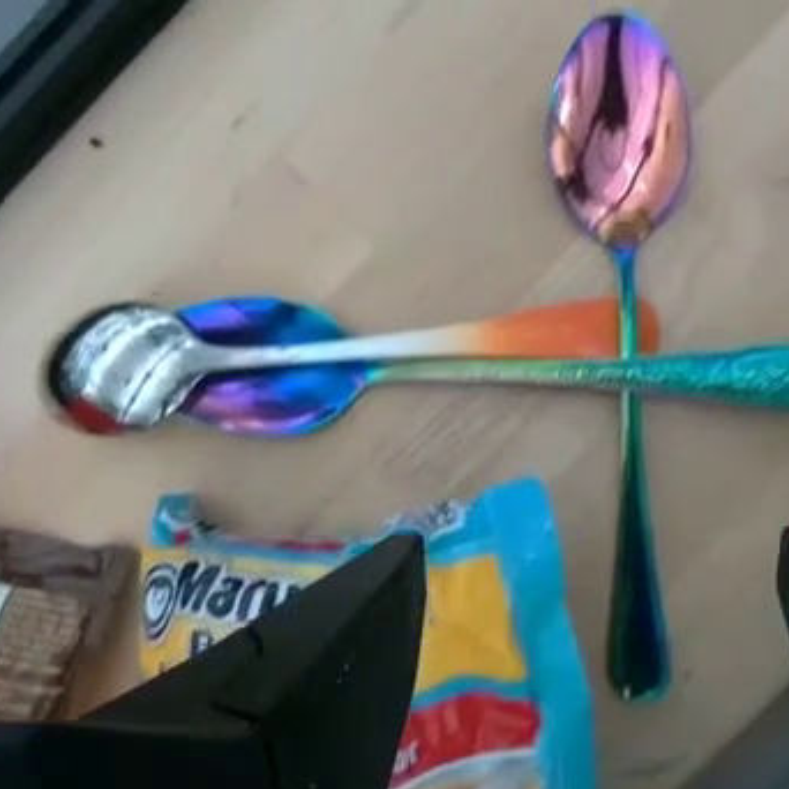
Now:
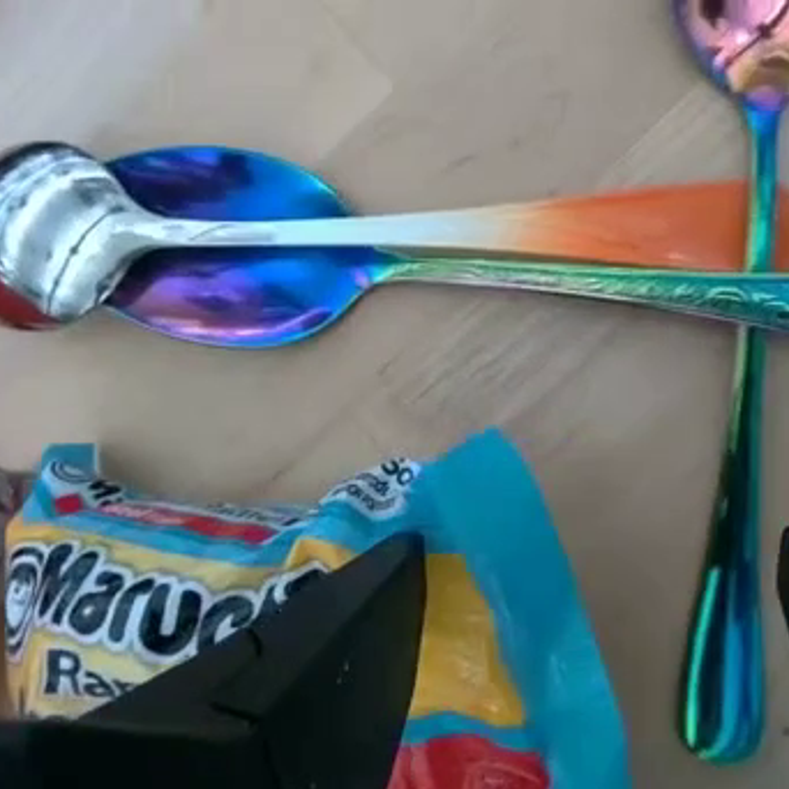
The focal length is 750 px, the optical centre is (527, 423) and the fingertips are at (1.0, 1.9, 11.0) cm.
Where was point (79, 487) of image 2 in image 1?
[188, 525]
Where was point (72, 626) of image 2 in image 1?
[209, 612]
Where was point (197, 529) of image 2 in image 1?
[288, 546]
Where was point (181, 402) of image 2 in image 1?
[226, 481]
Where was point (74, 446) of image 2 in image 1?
[178, 496]
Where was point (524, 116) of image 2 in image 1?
[465, 264]
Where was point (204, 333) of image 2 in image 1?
[246, 428]
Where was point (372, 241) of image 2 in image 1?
[366, 354]
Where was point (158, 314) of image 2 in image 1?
[212, 417]
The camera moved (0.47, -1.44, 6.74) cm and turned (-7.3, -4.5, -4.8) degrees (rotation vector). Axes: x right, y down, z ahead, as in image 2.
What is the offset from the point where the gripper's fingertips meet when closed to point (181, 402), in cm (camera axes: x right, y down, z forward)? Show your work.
Match in image 1: (226, 481)
Lens distortion: small
Corrected for the turn = (226, 481) rotated by (7.3, 4.5, 4.8) degrees = (293, 363)
Parallax in x = 293 - 181 = 112 px
Pixels from centre = 293 - 527 = -234 px
Depth = (focal length * move right - pixels from centre * move ahead) / parallax = (750 * 0.47 - (-234) * 6.74) / 112 = (352.5 - (-1577.16)) / 112 = 1929.66 / 112 = 17.2 cm
Right of the camera = (x - centre x) * depth / focal length = (181 - 527) * 17.2 / 750 = -7.9 cm
Down from the camera = (y - centre y) * depth / focal length = (402 - 423) * 17.2 / 750 = -0.5 cm
From the fingertips = (right, down, depth) - fingertips = (-7.9, -0.5, 17.2) - (1.0, 1.9, 11.0) = (-8.9, -2.4, 6.2) cm
If I closed now, would that point be between the fingertips? no
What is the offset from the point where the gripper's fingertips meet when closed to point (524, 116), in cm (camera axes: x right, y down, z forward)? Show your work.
Match in image 1: (465, 264)
Lens distortion: small
Corrected for the turn = (465, 264) rotated by (7.3, 4.5, 4.8) degrees = (541, 159)
Parallax in y = 159 - 116 = 43 px
Pixels from centre = 159 - 423 = -264 px
Depth = (focal length * move down - pixels from centre * move ahead) / parallax = (750 * (-1.44) - (-264) * 6.74) / 43 = (-1080 - (-1779.36)) / 43 = 699.36 / 43 = 16.3 cm
Right of the camera = (x - centre x) * depth / focal length = (524 - 527) * 16.3 / 750 = -0.1 cm
Down from the camera = (y - centre y) * depth / focal length = (116 - 423) * 16.3 / 750 = -6.7 cm
From the fingertips = (right, down, depth) - fingertips = (-0.1, -6.7, 16.3) - (1.0, 1.9, 11.0) = (-1.1, -8.6, 5.3) cm
If I closed now, would that point be between the fingertips? no
